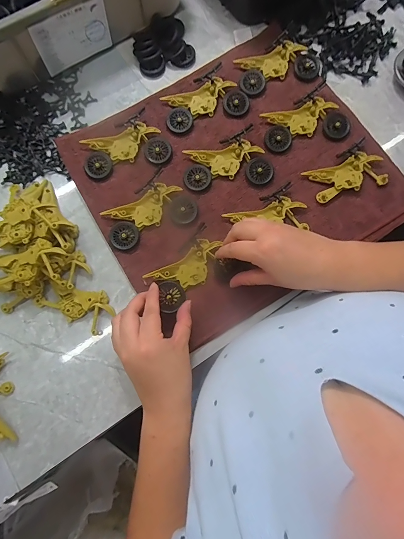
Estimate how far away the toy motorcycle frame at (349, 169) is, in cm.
40.5
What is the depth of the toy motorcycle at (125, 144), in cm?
41.2
